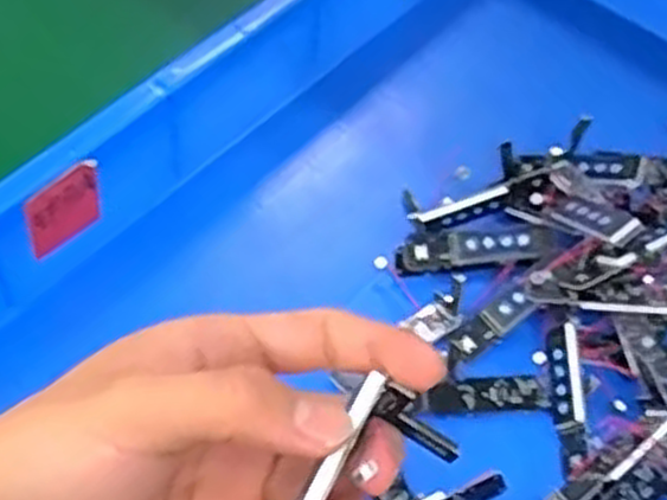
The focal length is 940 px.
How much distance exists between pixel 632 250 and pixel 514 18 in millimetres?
237

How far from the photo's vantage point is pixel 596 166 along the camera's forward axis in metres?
0.550

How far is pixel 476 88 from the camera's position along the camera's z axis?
61.8 cm

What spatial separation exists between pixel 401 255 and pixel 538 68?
0.639ft

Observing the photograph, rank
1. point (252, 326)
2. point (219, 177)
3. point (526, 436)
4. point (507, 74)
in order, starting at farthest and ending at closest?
point (507, 74), point (219, 177), point (526, 436), point (252, 326)

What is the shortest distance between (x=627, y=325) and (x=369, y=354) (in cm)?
27.5

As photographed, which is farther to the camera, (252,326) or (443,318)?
(443,318)

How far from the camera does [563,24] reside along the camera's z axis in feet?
2.197

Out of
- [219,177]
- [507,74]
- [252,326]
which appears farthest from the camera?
[507,74]

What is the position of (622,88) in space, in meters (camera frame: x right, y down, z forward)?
(0.187, -0.102, 0.635)

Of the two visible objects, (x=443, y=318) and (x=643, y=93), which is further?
(x=643, y=93)

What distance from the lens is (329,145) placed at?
0.591m

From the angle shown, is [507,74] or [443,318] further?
[507,74]

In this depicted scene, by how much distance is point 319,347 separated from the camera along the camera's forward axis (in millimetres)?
272

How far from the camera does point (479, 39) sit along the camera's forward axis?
0.651 m

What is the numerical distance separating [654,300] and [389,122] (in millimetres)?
207

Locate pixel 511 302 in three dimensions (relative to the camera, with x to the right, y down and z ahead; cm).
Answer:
(9.2, 2.9, 49.5)

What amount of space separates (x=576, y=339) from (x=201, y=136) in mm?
238

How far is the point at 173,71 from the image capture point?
51.2 cm

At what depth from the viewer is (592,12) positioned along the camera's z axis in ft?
2.244

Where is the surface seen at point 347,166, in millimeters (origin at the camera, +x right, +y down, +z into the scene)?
(8, -49, 579)

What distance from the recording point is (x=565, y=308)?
0.483 metres

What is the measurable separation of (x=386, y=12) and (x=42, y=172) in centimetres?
28.7
